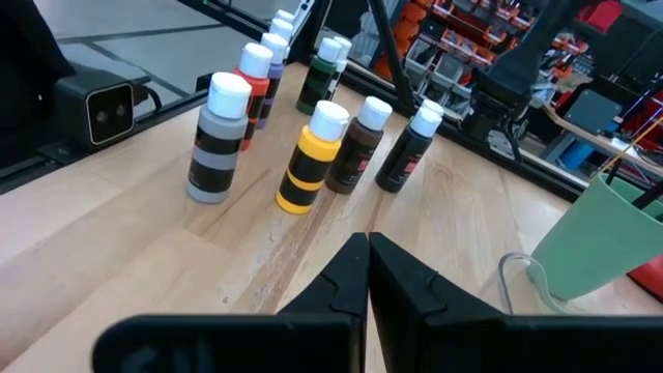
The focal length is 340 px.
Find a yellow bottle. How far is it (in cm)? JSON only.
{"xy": [318, 144], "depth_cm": 25.8}
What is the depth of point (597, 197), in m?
0.312
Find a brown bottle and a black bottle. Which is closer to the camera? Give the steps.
Brown bottle: pixel (365, 133), depth ≈ 30.8 cm
Black bottle: pixel (412, 141), depth ≈ 35.3 cm
Depths: 30.8 < 35.3
Answer: brown bottle
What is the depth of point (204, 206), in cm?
26.5
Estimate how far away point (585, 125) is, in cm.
184.5
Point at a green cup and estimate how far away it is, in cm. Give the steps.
Position in the image: (604, 238)
Opposite edges: (579, 198), (621, 274)
Size in pixels = sqrt((621 - 579)^2 + (274 - 198)^2) = 87 px
Real size ≈ 7.9 cm
Depth = focal length * real size / size in pixels = 340 * 7.9 / 87 = 30.9 cm
